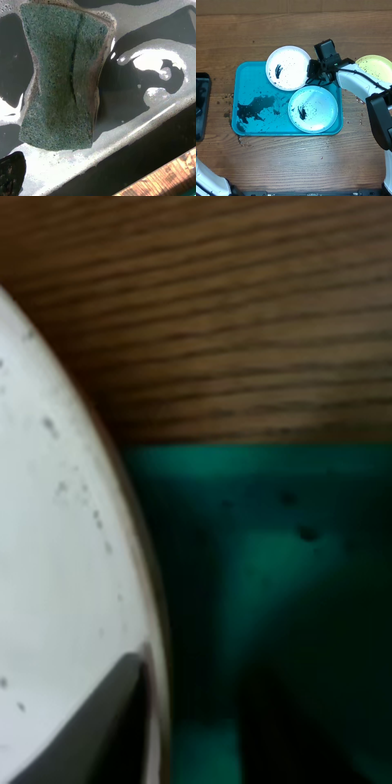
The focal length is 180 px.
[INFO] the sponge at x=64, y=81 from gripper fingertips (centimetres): 5.3
